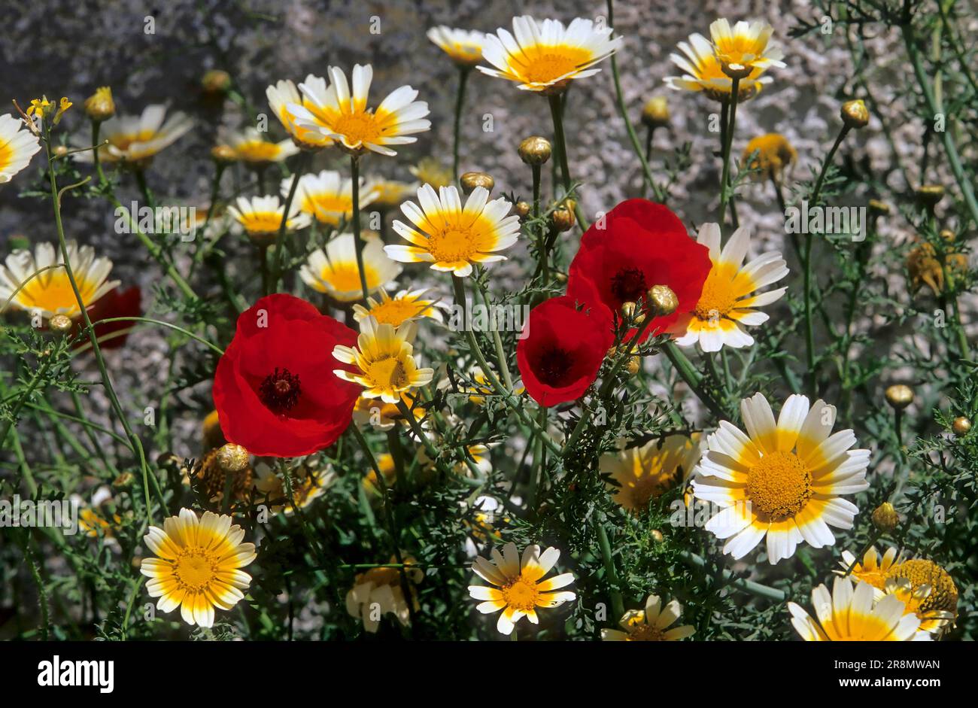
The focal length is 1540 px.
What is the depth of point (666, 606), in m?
0.546
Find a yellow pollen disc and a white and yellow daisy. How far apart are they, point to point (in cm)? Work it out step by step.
Yellow pollen disc: at (779, 485), depth ≈ 49.6 cm
White and yellow daisy: at (781, 477), depth ≈ 49.7 cm
Gap in the image plane ≈ 0.2 cm
Depth gap = 49.7 - 49.6 = 0.1 cm
Distance = √(gap in the image plane² + depth gap²) = √(0.2² + 0.1²) = 0.2 cm
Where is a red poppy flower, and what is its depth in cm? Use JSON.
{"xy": [283, 379], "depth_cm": 51.6}
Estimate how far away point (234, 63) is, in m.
0.693
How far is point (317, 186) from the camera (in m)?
0.645
